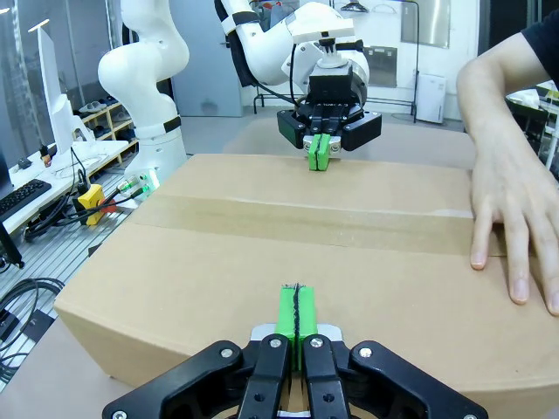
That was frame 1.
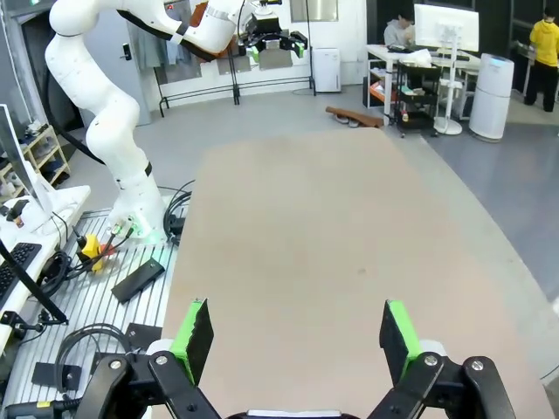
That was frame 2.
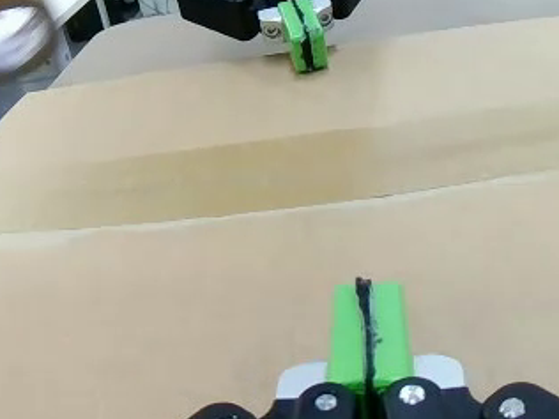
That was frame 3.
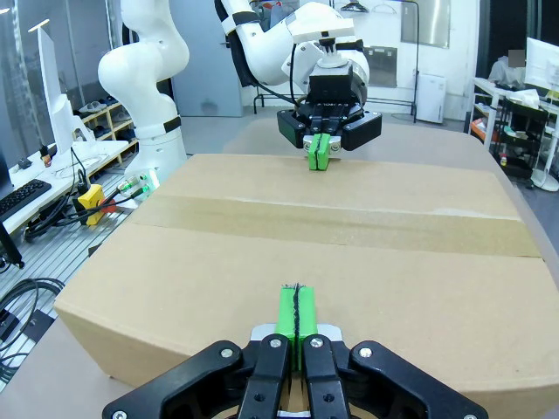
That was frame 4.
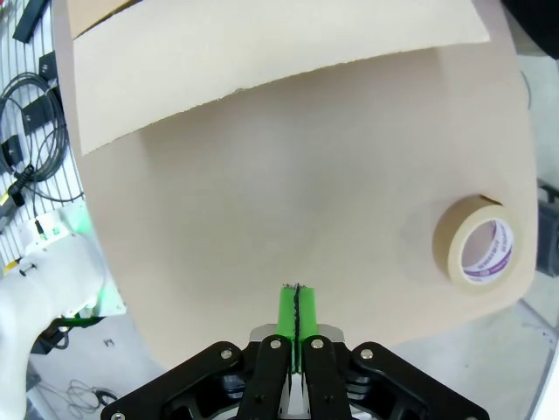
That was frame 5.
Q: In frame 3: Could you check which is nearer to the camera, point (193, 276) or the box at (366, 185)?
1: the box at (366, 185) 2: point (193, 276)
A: 2
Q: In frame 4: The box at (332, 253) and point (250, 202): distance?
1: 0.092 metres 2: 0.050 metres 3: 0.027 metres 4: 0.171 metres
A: 1
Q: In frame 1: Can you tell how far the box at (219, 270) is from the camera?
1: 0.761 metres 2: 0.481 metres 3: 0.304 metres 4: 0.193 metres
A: 4
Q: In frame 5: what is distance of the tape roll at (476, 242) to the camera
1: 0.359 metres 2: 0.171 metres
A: 1
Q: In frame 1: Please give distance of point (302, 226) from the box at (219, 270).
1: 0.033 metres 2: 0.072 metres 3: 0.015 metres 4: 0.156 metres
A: 2
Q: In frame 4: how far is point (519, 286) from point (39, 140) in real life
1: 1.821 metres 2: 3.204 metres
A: 2
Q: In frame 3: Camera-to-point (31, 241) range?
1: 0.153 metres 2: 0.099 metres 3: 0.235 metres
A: 3
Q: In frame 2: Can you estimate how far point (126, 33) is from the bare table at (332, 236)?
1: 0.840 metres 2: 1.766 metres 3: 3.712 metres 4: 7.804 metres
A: 3
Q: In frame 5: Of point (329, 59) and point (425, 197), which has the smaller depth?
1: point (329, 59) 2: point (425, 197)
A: 1
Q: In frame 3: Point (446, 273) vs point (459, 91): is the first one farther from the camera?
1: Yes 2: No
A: 2
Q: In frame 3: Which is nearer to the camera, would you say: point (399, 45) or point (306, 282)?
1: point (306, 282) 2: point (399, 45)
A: 1
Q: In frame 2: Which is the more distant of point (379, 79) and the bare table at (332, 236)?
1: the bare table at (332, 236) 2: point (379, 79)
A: 2
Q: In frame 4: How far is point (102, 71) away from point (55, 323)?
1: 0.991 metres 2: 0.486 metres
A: 2
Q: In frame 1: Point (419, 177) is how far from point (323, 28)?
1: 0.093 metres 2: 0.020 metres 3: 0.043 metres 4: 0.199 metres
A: 4
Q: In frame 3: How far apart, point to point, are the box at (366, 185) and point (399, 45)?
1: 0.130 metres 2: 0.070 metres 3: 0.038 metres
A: 1
